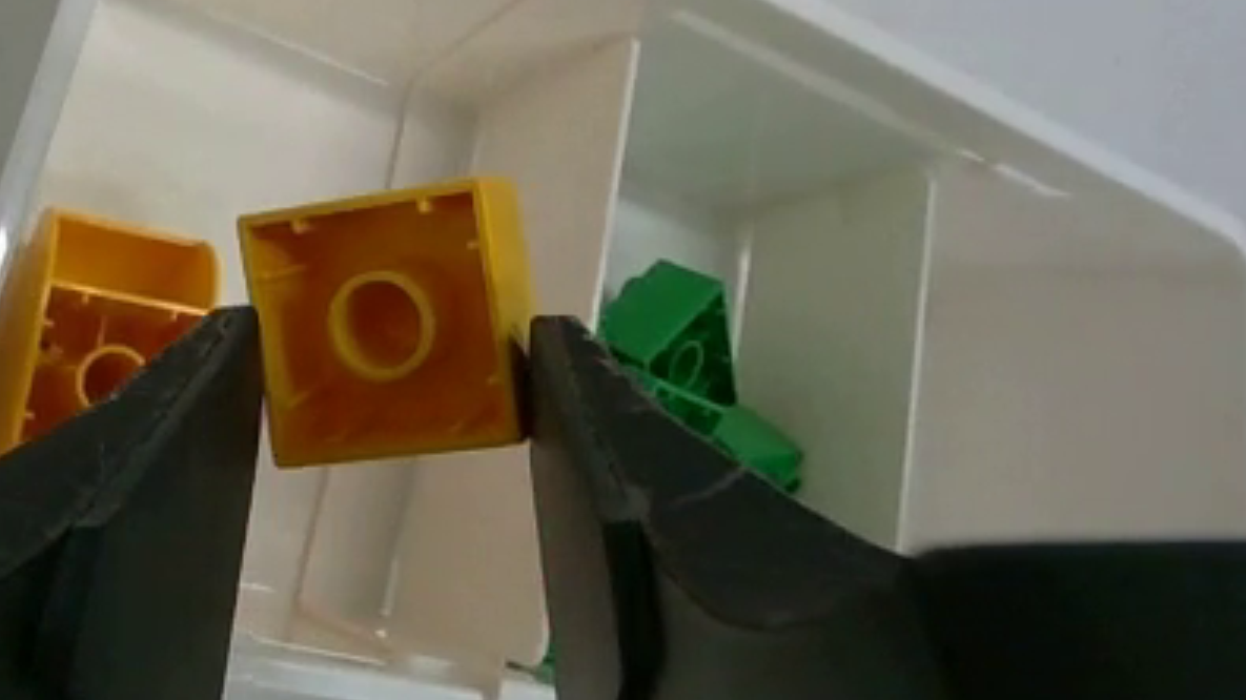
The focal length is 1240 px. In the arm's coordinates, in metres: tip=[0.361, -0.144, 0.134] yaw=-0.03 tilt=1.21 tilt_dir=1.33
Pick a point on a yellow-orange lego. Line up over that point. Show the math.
Yellow-orange lego: pixel (395, 297)
Spot straight below the gripper: (412, 341)
Offset right in the picture ≈ -0.005 m
Offset up in the picture ≈ 0.004 m
Picture right, in the arm's axes = (cos(yaw), sin(yaw)) = (cos(-0.03), sin(-0.03)) = (1.000, -0.030)
Picture up, in the arm's axes = (-sin(yaw), cos(yaw)) = (0.030, 1.000)
Move = offset right × picture right + offset up × picture up = -0.005 × (1.000, -0.030) + 0.004 × (0.030, 1.000) = (-0.005, 0.004) m
New position = tip + move = (0.361, -0.144) + (-0.005, 0.004) = (0.356, -0.140) m
Distance to move = √((-0.005)² + 0.004²) = 0.006 m
Lined up before moving (within 0.02 m)? 0.006 < 0.02, so yes
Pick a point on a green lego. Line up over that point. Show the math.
Green lego: pixel (667, 316)
Spot straight below the gripper: (412, 341)
Offset right in the picture ≈ 0.107 m
Offset up in the picture ≈ 0.026 m
Picture right, in the arm's axes = (cos(yaw), sin(yaw)) = (cos(-0.03), sin(-0.03)) = (1.000, -0.030)
Picture up, in the arm's axes = (-sin(yaw), cos(yaw)) = (0.030, 1.000)
Move = offset right × picture right + offset up × picture up = 0.107 × (1.000, -0.030) + 0.026 × (0.030, 1.000) = (0.108, 0.023) m
New position = tip + move = (0.361, -0.144) + (0.108, 0.023) = (0.469, -0.121) m
Distance to move = √(0.108² + 0.023²) = 0.110 m
Lined up before moving (within 0.02 m)? 0.110 ≥ 0.02, so no
